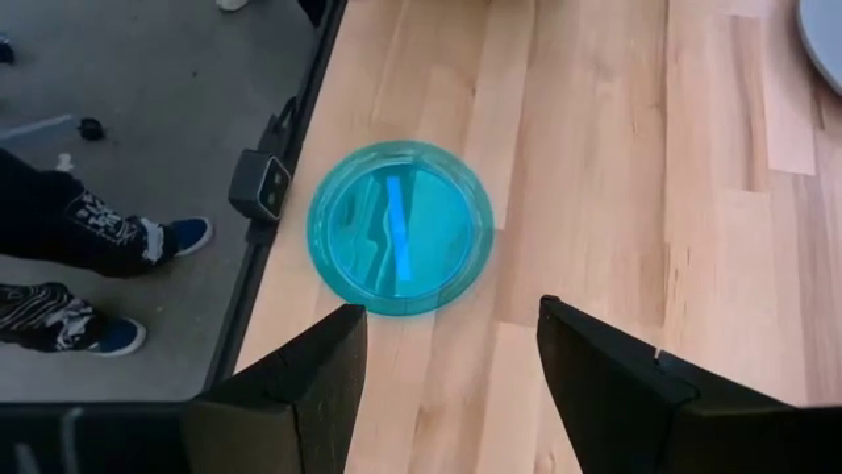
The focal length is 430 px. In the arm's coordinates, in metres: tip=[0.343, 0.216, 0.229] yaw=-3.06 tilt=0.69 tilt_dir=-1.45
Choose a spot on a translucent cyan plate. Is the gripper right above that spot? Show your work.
Translucent cyan plate: at (401, 217)
Going straight down, the gripper lands at: (440, 362)
Gap right in the picture ≈ -0.033 m
Gap up in the picture ≈ 0.124 m
Picture right, in the arm's axes = (cos(yaw), sin(yaw)) = (cos(-3.06), sin(-3.06)) = (-0.997, -0.082)
Picture up, in the arm's axes = (-sin(yaw), cos(yaw)) = (0.082, -0.997)
Move = gap right · picture right + gap up · picture up = -0.033 · (-0.997, -0.082) + 0.124 · (0.082, -0.997) = (0.043, -0.121) m
New position = tip + move = (0.343, 0.216) + (0.043, -0.121) = (0.386, 0.095) m
Length of the move = √(0.043² + (-0.121)²) = 0.128 m
Lined up (within 0.02 m)? 0.128 ≥ 0.02, so no
